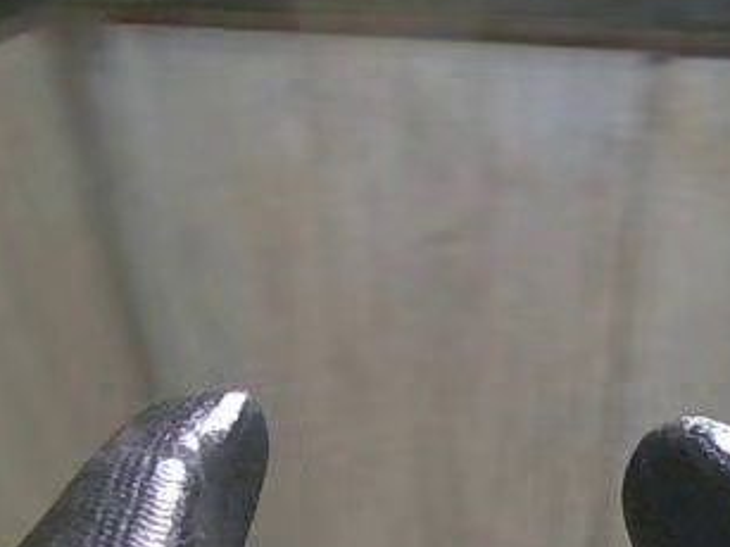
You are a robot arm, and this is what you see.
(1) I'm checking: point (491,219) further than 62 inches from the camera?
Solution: No
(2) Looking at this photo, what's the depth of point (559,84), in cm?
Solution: 61.1 centimetres
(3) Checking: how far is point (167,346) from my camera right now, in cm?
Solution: 88.1 centimetres
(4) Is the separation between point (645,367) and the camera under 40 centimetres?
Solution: No
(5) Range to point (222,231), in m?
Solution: 0.788 metres
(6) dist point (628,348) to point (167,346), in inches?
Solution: 16.4 inches
